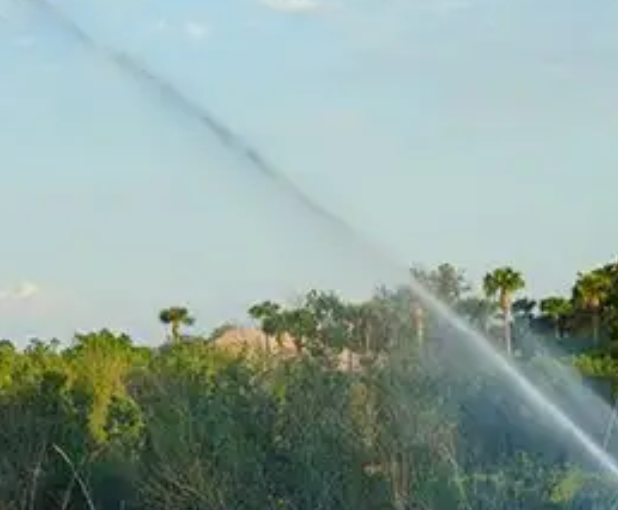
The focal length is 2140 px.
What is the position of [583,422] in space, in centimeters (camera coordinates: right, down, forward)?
(326, 200, 2555)

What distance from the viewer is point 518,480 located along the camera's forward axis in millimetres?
24021

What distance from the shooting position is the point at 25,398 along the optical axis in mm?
27650

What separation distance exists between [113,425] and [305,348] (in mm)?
2727

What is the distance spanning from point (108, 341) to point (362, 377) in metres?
6.30

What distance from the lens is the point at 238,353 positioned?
27.7 metres

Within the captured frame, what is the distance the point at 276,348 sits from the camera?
89.5 feet

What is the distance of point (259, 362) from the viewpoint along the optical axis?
27218 mm

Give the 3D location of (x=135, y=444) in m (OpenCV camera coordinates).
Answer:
(-2.18, 2.37, 26.73)

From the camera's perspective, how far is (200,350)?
28.4m

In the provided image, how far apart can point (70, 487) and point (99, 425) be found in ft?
3.02

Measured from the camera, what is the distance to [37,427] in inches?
1073

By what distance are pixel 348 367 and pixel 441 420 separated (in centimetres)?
180

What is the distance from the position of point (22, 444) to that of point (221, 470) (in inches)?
113

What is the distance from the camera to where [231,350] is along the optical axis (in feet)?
91.9

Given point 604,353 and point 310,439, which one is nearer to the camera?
point 310,439

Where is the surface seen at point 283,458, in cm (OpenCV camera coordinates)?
(-30, 247, 2589)

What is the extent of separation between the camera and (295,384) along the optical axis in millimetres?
26321

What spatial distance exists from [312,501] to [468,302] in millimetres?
3151
